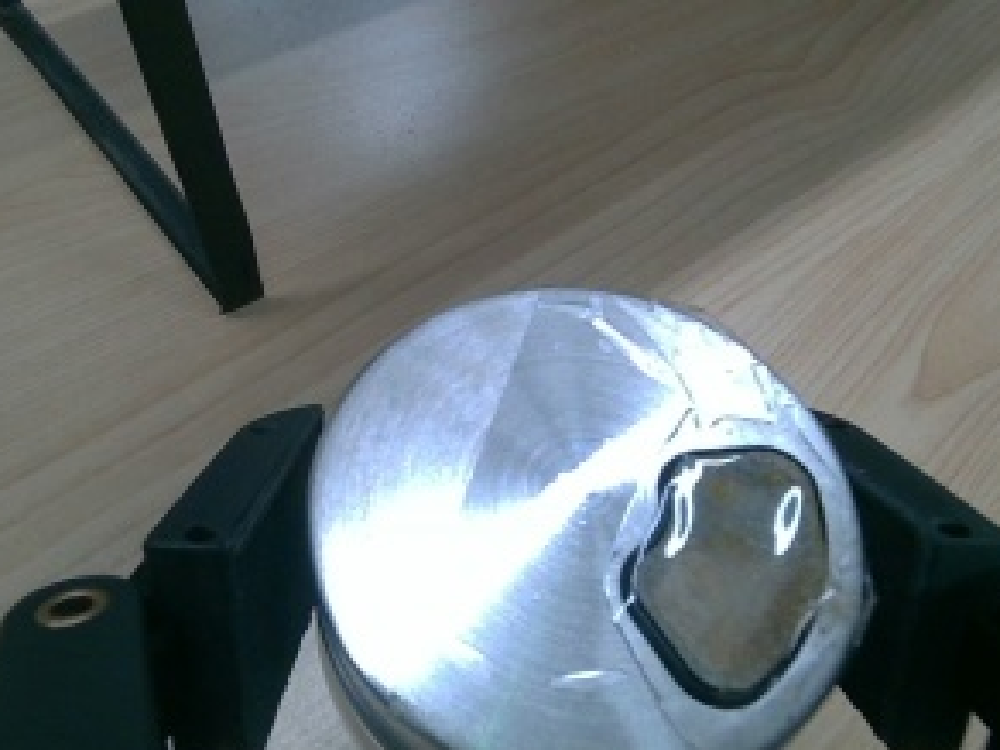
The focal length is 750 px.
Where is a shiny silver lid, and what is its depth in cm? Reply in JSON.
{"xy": [590, 573], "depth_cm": 7.5}
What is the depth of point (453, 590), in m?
0.07
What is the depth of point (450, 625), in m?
0.07
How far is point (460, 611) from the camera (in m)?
0.07
